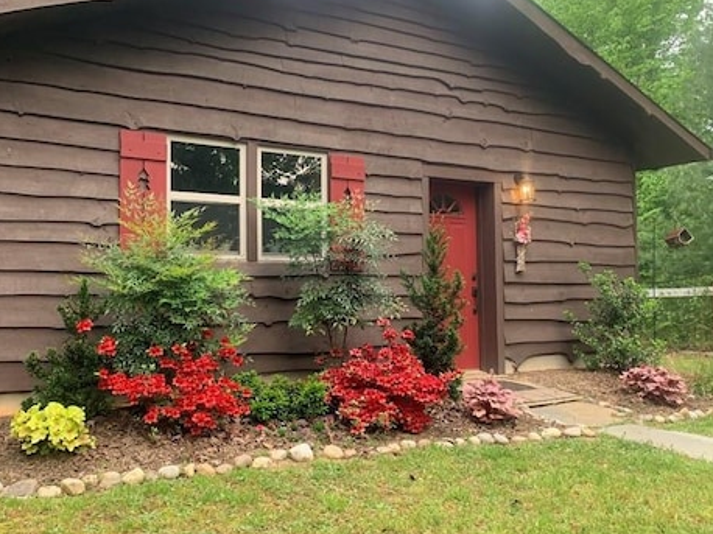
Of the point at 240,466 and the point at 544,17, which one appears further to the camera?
the point at 544,17

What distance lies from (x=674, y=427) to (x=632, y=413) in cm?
42

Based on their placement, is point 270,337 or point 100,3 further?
point 270,337

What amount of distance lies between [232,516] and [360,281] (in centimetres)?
272

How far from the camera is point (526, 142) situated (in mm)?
8077

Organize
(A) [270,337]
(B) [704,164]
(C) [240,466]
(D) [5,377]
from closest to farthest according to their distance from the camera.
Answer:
(C) [240,466], (D) [5,377], (A) [270,337], (B) [704,164]

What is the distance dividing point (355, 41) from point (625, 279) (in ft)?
14.4

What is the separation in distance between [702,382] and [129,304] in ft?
18.7

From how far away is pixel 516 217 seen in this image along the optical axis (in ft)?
26.0

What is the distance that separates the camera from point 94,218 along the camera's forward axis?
5357mm

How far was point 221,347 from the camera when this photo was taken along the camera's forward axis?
483 cm

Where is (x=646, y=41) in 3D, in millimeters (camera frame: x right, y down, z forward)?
(7726, -6032, 18382)

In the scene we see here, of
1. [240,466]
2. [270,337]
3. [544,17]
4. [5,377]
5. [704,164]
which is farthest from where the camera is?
[704,164]

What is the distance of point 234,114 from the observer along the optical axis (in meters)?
6.04

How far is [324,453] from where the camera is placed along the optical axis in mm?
4508

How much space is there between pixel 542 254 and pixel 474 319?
1.17m

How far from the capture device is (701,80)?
12400 millimetres

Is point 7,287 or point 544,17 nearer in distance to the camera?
point 7,287

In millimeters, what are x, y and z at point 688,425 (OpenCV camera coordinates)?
(2745, 1312, 5817)

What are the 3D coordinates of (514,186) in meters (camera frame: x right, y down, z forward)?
(1.82, -0.94, 7.92)

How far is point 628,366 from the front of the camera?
7.54 meters

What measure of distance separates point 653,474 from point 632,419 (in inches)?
71.5

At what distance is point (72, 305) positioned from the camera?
4881 millimetres
